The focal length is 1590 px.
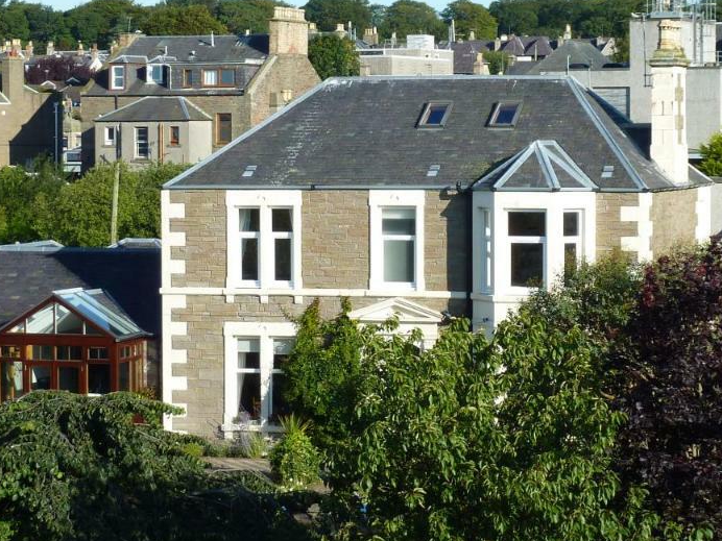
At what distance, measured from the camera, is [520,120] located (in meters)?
31.5

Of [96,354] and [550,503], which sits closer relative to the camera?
[550,503]

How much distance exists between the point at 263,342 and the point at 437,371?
15831 millimetres

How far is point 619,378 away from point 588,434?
1.93 meters

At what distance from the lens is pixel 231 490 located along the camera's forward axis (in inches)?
800

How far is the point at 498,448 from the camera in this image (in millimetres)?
15175

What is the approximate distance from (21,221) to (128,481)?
3796 cm

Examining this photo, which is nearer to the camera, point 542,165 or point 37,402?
point 37,402

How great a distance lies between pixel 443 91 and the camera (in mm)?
32882

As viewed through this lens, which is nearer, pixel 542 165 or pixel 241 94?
pixel 542 165

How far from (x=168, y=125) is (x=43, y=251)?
40.3 metres

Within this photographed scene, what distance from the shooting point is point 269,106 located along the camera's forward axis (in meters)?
71.4

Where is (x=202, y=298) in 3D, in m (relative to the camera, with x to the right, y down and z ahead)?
(-3.13, 0.55, 31.68)

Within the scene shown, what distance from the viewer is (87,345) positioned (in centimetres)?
3211

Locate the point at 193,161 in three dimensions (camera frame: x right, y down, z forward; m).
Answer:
(-7.60, -4.98, 72.31)

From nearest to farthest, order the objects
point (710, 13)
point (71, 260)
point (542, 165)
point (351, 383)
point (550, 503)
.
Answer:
point (550, 503), point (351, 383), point (542, 165), point (71, 260), point (710, 13)

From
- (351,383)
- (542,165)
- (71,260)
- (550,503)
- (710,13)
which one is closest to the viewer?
(550,503)

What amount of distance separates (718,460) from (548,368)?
76.6 inches

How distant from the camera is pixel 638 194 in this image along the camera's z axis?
2922 cm

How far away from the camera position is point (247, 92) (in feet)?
238

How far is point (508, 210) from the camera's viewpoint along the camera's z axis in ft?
96.2

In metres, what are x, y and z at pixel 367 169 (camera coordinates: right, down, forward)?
(0.13, -1.98, 31.01)

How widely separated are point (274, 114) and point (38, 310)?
6.28 m
